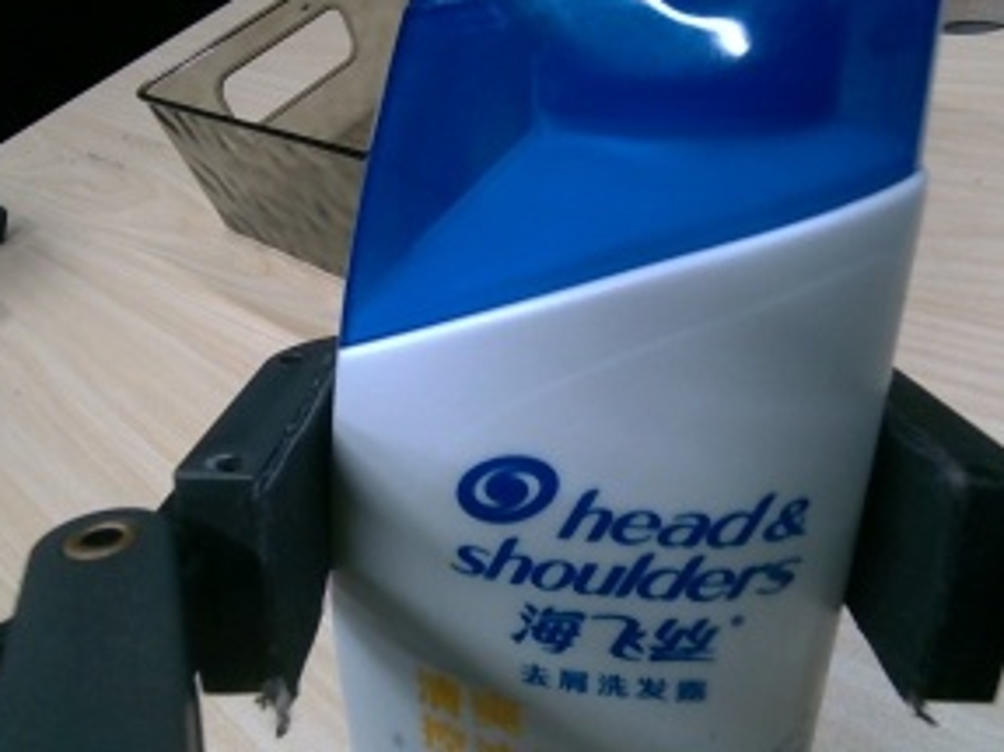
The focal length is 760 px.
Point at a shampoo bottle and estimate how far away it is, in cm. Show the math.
Position in the image: (631, 348)
Endpoints: (348, 296), (890, 360)
Size in the image = √((890 - 348)² + (360 - 296)²) = 546 px
Physical size ≈ 5.1 cm
Distance from the camera = focal length × physical size / size in the image = 760 × 5.1 / 546 = 7.1 cm
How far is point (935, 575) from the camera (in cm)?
6.9
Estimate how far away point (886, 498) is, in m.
0.08
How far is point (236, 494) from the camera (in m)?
0.07
